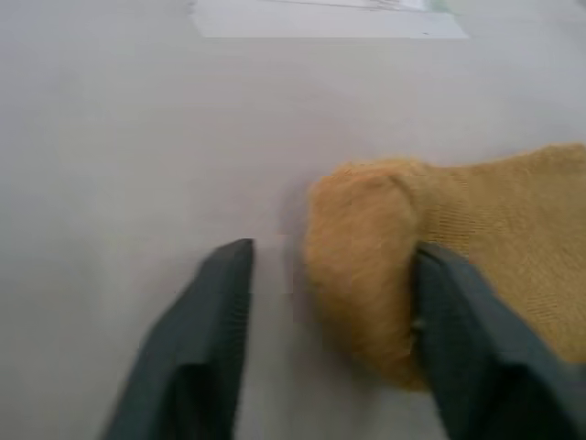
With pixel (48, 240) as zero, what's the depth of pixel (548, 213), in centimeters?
3.6 cm
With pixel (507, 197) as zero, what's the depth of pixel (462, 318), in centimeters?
-6.0 cm
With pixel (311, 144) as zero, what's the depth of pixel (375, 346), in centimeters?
-4.7 cm
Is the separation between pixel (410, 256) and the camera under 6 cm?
No
